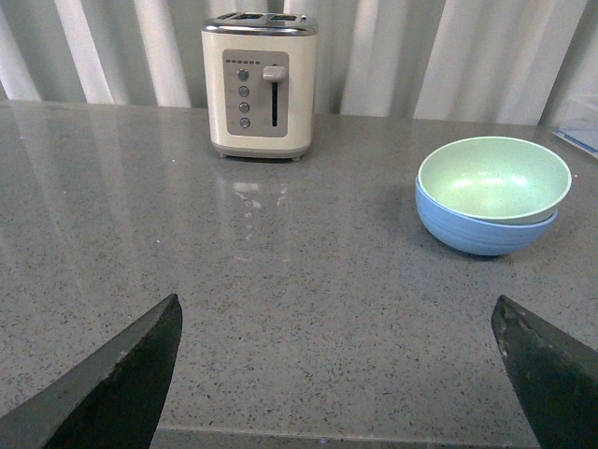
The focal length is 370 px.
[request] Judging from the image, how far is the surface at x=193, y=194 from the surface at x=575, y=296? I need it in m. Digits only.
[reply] 0.418
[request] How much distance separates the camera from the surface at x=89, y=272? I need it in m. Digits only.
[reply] 0.336
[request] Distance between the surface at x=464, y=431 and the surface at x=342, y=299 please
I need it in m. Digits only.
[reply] 0.129
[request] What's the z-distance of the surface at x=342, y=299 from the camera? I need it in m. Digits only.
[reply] 0.318
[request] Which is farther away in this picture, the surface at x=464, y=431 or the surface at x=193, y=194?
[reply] surface at x=193, y=194
